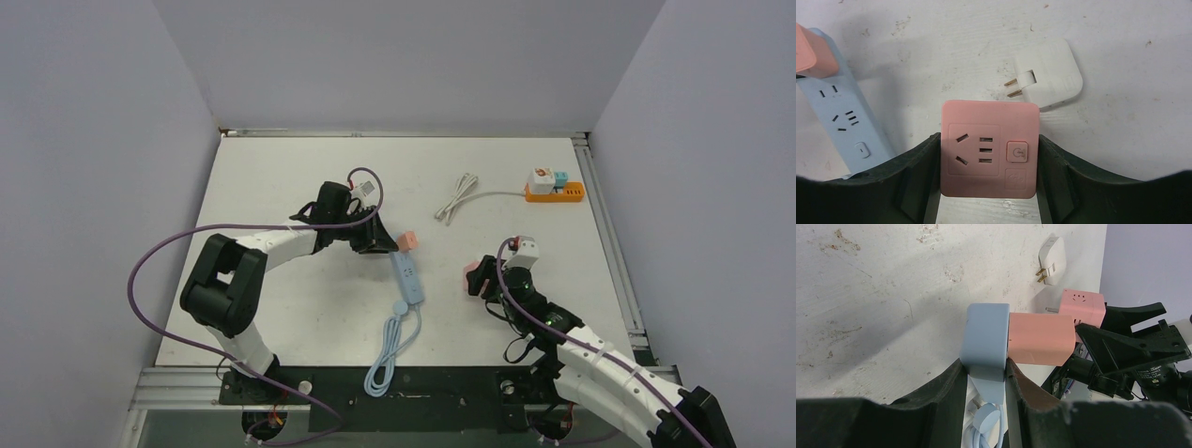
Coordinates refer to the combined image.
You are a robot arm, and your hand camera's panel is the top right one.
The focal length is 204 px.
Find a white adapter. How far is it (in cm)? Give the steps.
Pixel: (1046, 79)
Endpoints: (1005, 91), (1075, 63)
Size in the image = √((1075 - 1005)² + (91 - 63)²) = 75 px
Real size ≈ 7.5 cm
Depth = focal length · real size / size in the image = 204 · 7.5 / 75 = 20.4 cm
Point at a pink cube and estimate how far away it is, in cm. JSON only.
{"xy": [990, 149], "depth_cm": 11.9}
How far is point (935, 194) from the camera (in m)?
0.117
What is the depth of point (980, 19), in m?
0.247
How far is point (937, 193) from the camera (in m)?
0.120
